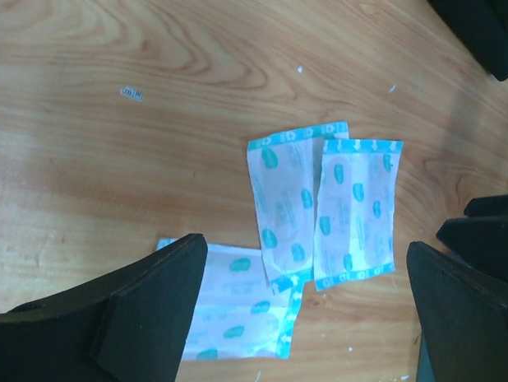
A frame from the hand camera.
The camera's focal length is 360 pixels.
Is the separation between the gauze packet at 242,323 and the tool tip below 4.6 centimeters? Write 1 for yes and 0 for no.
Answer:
0
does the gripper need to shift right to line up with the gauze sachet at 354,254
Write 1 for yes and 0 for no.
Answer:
1
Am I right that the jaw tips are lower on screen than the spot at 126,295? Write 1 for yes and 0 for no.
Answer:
0
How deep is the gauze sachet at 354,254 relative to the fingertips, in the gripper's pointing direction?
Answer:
3.7 centimeters
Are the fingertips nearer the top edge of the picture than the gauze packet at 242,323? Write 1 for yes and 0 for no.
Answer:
1
